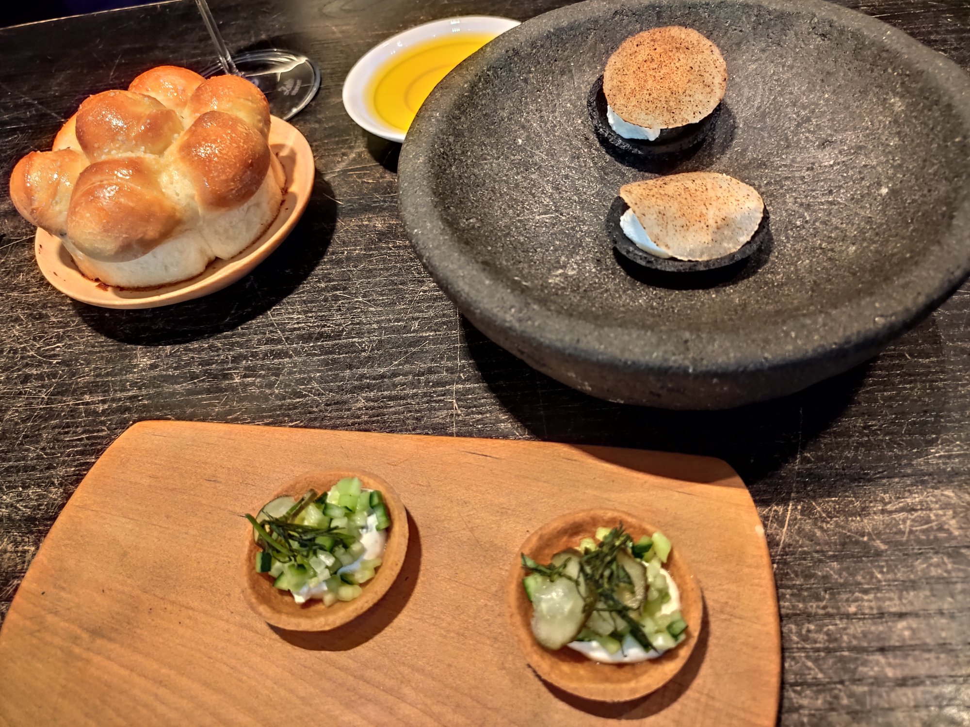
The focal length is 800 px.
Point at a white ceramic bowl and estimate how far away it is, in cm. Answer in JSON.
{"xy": [397, 46], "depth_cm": 41.7}
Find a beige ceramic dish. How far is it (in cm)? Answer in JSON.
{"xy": [216, 269], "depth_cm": 32.7}
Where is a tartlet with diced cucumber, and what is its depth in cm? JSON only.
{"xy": [603, 605], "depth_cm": 22.0}
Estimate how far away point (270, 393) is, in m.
0.307
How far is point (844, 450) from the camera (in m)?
0.261
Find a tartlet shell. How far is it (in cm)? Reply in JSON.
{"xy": [575, 662], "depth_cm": 22.3}
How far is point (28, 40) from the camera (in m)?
0.495
